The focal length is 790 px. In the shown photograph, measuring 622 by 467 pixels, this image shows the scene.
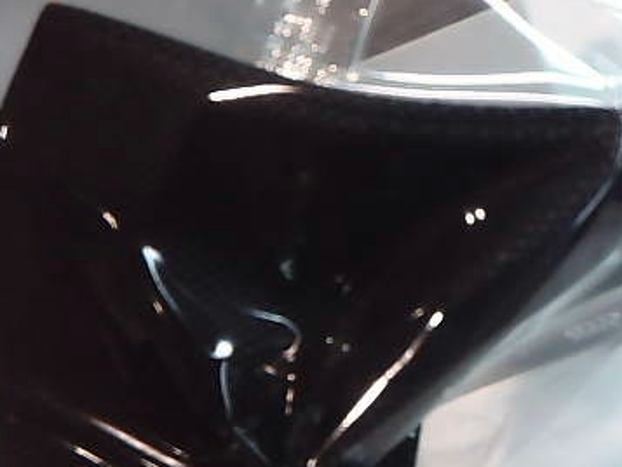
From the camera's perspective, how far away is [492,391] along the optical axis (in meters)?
0.29

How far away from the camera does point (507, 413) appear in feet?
0.93

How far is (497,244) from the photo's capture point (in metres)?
0.09

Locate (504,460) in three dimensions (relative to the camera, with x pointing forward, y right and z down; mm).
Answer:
(276, 67, 79)

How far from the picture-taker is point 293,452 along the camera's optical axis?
9.6 centimetres

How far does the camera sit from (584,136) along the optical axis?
0.279 ft

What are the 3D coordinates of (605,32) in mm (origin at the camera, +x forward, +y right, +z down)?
(338, 131, -89)

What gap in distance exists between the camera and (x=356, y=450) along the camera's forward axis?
0.306ft

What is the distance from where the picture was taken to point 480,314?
0.287ft

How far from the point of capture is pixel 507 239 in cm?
8.7

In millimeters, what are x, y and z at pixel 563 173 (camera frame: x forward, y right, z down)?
(85, 28, -7)

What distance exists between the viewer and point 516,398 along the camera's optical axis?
285 mm
